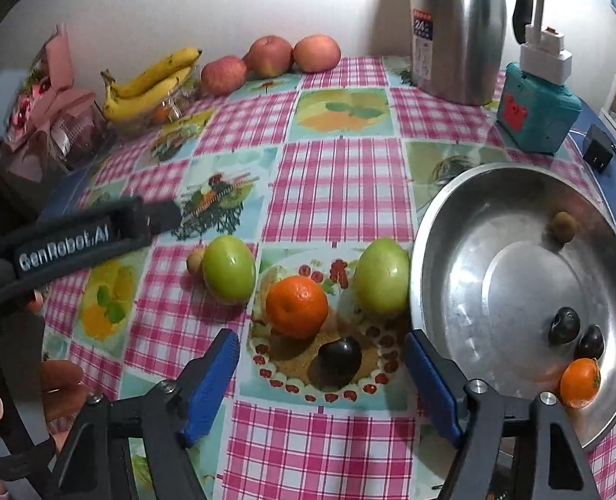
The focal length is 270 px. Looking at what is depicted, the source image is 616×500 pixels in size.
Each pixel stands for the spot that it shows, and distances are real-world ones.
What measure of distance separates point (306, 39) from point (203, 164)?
0.254 metres

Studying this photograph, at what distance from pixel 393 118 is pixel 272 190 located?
15.9cm

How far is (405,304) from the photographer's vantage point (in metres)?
0.144

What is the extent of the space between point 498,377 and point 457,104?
310 millimetres

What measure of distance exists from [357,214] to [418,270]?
8.1 cm

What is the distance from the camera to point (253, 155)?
277mm

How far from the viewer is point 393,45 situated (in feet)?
1.116

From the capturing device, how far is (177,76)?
35.2 cm

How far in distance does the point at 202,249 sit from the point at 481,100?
1.214ft

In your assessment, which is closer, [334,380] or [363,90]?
[334,380]

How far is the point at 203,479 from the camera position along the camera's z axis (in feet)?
0.419

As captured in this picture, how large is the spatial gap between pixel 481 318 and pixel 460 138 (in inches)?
7.51

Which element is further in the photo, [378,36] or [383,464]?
[378,36]

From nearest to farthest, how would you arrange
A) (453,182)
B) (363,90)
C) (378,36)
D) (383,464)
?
1. (383,464)
2. (453,182)
3. (363,90)
4. (378,36)

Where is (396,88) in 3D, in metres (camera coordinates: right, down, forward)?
(0.116, -0.220, 0.299)

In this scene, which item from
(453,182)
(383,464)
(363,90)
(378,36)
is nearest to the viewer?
(383,464)

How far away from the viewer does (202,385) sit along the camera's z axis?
0.243 feet

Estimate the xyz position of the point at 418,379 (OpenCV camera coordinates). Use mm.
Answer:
(45, 52, 93)

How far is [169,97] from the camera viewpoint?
1.106 feet

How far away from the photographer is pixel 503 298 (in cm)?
15.4

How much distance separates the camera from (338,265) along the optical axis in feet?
0.639

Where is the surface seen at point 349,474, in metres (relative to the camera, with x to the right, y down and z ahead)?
(0.024, 0.138, 0.120)
